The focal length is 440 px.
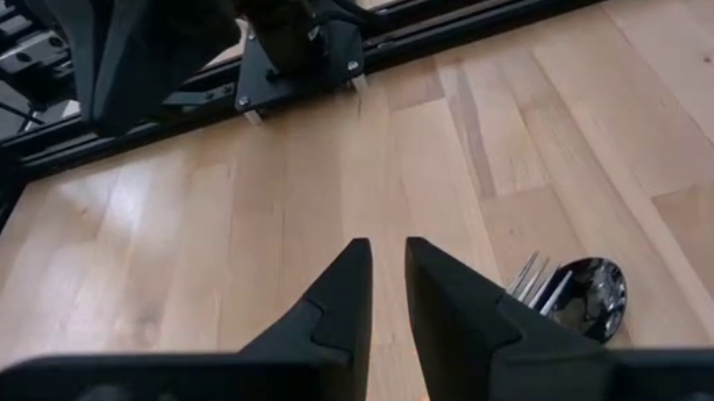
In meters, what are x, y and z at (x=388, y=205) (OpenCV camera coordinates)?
(0.023, 0.004, 0.318)

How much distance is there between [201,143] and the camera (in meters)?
0.439

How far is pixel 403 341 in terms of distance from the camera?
0.258 metres

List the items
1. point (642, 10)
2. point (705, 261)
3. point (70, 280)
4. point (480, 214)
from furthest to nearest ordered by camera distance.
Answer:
point (70, 280) → point (642, 10) → point (480, 214) → point (705, 261)

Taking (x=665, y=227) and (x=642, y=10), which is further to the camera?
(x=642, y=10)

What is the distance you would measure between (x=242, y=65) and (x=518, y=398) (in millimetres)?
445

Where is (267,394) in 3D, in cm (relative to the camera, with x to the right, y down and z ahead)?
(-0.7, 1.5, 3.3)

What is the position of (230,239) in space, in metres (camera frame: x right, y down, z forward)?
(-0.101, 0.031, 0.349)

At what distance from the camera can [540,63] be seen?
1.147ft

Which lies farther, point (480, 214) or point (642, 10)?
point (642, 10)

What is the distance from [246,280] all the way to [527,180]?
209 mm

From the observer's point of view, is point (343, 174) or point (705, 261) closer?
point (705, 261)

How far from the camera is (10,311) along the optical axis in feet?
1.273

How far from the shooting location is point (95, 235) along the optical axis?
16.15 inches

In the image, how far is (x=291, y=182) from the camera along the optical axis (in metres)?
0.364

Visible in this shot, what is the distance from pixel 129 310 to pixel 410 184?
238 millimetres

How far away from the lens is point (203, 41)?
0.189 metres

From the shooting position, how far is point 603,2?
0.366m

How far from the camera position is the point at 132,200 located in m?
0.423

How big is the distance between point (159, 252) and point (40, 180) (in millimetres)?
256

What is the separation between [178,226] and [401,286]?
0.211 metres

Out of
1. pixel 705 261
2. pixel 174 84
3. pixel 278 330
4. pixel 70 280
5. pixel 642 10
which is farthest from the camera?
pixel 70 280

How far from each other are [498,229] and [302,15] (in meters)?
0.239
